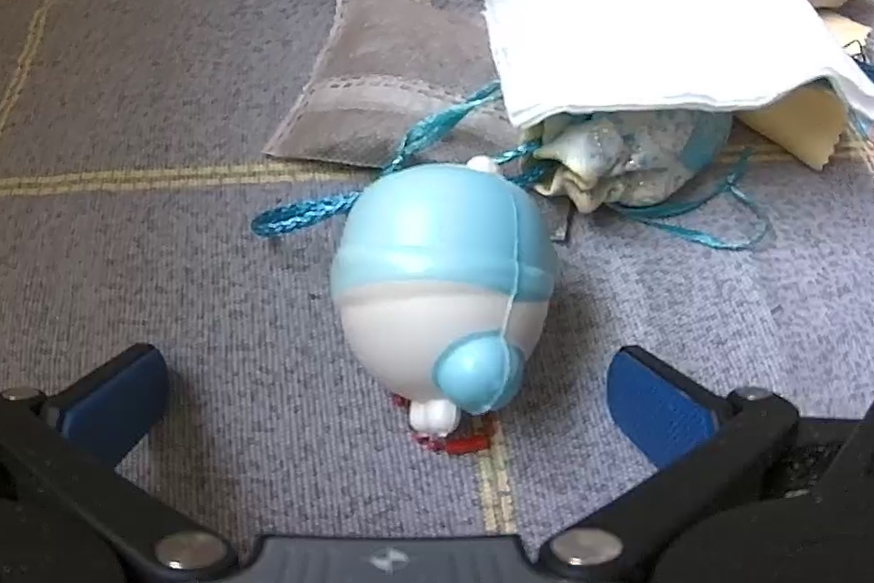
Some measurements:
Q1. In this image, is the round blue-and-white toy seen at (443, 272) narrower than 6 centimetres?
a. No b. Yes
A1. b

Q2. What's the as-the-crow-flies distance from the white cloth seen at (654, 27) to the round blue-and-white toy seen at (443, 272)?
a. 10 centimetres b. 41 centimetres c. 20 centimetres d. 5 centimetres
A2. a

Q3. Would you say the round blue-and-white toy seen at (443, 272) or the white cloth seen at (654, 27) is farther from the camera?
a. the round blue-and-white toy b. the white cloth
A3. b

